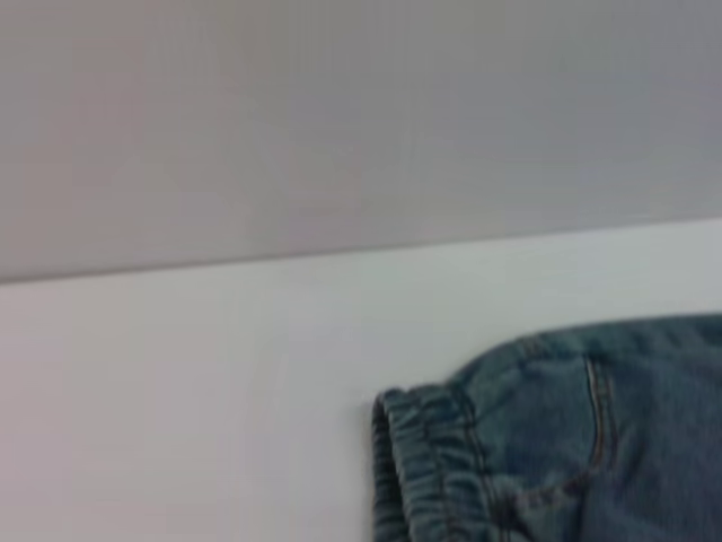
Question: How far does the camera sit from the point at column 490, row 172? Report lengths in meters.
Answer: 0.44 m

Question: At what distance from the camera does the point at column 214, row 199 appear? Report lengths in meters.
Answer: 0.43 m

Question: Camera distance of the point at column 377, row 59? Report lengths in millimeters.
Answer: 370 mm

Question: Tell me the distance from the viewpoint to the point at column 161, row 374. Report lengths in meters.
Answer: 0.38 m

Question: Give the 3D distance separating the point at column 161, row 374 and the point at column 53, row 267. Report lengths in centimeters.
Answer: 12 cm

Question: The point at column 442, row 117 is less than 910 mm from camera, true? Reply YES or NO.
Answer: YES

